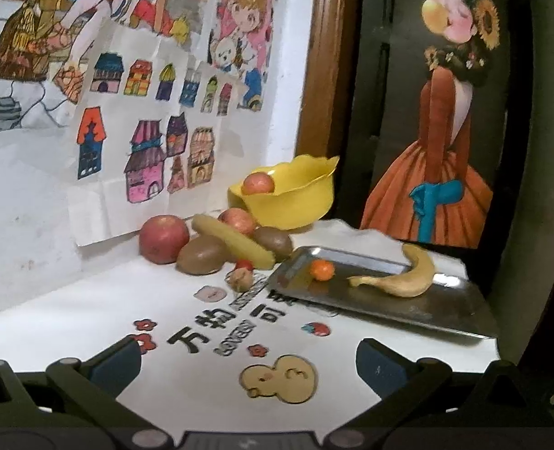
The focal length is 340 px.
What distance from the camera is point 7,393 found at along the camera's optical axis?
5.6 cm

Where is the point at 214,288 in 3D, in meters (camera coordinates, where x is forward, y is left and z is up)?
(0.389, 0.074, -0.074)

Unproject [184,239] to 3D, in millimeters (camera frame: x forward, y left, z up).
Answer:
(425, 119, -18)

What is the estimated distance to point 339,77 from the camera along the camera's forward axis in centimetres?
78.8

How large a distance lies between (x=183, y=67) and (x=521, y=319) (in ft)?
5.035

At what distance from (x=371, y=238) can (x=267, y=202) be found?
263 mm

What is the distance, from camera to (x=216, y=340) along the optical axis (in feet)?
0.944

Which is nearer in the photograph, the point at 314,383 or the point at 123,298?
the point at 314,383

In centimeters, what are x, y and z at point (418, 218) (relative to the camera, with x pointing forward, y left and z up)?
(111.5, -50.1, 3.1)

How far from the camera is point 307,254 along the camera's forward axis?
0.538m

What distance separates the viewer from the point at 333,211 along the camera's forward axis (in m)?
1.049

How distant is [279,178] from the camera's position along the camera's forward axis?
2.468ft

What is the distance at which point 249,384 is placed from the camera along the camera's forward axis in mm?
238

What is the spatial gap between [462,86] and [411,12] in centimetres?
31.6

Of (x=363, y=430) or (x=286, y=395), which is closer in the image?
(x=363, y=430)

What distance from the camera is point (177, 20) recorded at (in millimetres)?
395

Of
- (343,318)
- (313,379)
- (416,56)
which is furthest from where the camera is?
(416,56)

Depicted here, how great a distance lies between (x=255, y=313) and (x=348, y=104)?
803 millimetres

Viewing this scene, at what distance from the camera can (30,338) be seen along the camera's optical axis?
0.219 metres

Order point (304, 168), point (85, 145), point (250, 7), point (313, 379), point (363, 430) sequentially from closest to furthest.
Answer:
point (363, 430), point (313, 379), point (85, 145), point (250, 7), point (304, 168)

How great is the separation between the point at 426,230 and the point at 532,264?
2.021 ft

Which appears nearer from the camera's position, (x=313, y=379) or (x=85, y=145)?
(x=313, y=379)
